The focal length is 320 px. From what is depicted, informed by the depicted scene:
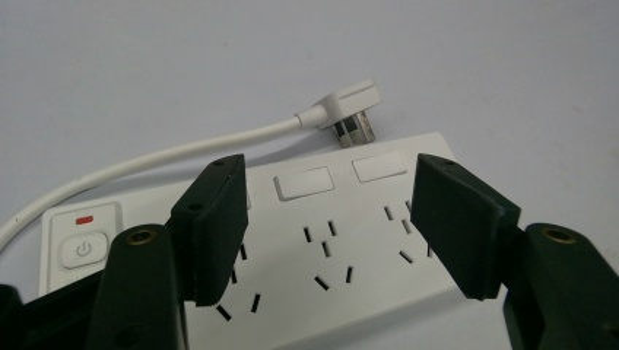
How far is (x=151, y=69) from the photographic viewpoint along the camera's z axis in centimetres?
21.5

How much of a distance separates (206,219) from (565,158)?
25.9 centimetres

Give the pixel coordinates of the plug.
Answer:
(349, 110)

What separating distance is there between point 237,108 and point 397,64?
12.7 centimetres

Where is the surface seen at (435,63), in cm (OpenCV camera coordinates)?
(10.0, -8.9, 25.0)

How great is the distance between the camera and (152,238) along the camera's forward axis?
7.0 cm

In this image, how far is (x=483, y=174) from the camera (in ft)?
0.685

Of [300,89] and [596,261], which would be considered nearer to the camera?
[596,261]

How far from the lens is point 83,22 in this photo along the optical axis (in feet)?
0.742

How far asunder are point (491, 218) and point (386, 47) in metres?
0.210

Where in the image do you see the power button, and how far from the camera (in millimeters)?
(83,248), 135 millimeters

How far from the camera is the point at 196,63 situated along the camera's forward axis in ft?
0.729

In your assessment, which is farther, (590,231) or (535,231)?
(590,231)

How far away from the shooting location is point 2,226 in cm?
15.5

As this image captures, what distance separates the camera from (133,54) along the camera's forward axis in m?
0.219

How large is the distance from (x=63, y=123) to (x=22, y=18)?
10.0cm

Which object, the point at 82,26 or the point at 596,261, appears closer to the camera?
the point at 596,261

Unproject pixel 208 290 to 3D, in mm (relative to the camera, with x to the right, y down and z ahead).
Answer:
(-24, 27, 74)

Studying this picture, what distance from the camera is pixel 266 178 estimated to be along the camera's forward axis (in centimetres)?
16.2
